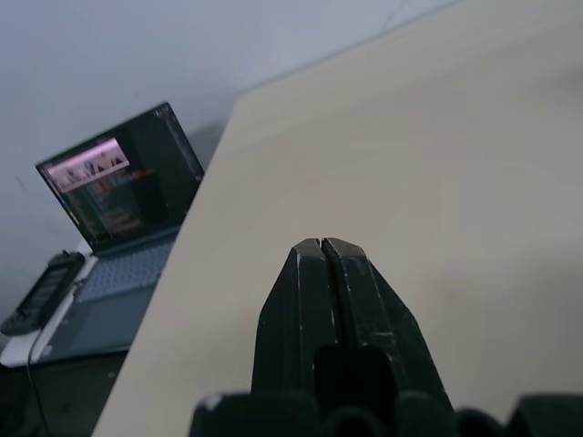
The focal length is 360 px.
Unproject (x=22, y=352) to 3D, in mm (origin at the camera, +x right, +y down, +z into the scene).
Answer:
(-464, 229, 617)

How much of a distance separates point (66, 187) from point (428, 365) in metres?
0.890

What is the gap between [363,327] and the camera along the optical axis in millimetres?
62

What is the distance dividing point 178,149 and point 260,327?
0.688 metres

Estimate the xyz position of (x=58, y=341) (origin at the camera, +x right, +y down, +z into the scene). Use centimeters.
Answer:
(-38.6, 20.2, 59.4)

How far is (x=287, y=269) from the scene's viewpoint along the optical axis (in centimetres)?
7.9

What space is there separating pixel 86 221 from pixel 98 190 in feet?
0.329

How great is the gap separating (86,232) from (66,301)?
19.9 centimetres

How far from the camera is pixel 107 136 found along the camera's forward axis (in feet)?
2.314

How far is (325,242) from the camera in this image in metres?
0.088

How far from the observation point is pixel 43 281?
2.489 feet

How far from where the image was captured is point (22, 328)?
0.660 metres

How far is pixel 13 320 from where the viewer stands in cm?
69.3

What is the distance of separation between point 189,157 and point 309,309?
0.704 metres

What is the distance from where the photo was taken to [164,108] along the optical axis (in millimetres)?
670

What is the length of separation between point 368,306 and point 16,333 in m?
0.810

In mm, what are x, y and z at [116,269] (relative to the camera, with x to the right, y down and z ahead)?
(-335, 93, 691)

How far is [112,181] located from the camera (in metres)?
0.763
